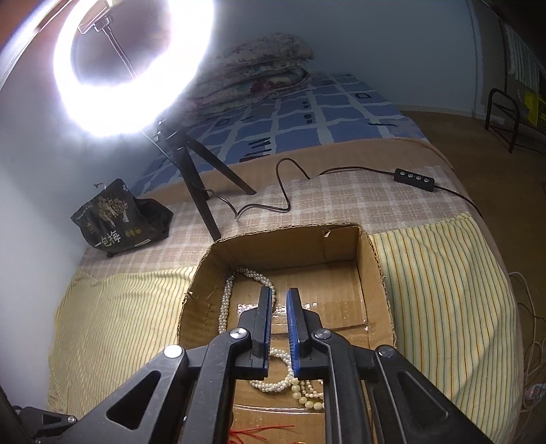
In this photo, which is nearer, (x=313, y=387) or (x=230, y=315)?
(x=313, y=387)

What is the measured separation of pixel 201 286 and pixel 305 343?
0.162 meters

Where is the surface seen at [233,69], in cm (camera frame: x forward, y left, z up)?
(71.3, 18.4, 75.6)

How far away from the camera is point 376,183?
0.298 m

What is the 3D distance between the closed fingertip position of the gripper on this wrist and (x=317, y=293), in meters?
0.100

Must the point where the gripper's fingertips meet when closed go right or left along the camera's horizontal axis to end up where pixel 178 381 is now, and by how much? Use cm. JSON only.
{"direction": "left", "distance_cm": 3.3}

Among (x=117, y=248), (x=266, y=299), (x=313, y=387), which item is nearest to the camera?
(x=266, y=299)

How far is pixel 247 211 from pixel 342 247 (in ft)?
0.603

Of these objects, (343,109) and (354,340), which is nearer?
(354,340)

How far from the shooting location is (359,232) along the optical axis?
0.612ft

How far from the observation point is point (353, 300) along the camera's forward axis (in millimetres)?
198

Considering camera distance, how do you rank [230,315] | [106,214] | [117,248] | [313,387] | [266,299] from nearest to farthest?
[266,299] < [313,387] < [230,315] < [106,214] < [117,248]

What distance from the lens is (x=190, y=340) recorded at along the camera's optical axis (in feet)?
0.570

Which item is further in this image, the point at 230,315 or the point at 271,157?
the point at 271,157

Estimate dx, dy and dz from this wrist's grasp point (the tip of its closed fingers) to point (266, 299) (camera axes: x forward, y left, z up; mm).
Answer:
(-21, 6, 4)

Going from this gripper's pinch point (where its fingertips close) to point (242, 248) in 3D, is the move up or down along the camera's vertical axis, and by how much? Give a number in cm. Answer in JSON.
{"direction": "up", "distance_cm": 2.4}

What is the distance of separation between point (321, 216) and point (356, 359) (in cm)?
23.9

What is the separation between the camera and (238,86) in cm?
78.7

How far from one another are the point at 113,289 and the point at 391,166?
583mm

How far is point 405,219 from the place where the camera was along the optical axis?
24.3cm

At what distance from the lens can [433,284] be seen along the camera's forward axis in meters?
0.177

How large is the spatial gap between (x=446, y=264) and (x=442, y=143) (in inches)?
44.80

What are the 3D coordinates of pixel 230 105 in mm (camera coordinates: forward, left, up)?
(860, 215, 640)

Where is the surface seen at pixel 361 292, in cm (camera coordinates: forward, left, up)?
(20.0, -9.0, -5.7)

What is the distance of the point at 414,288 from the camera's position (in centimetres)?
18.4

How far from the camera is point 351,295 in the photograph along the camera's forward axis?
0.201m

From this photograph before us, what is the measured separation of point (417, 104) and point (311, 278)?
1.704 meters
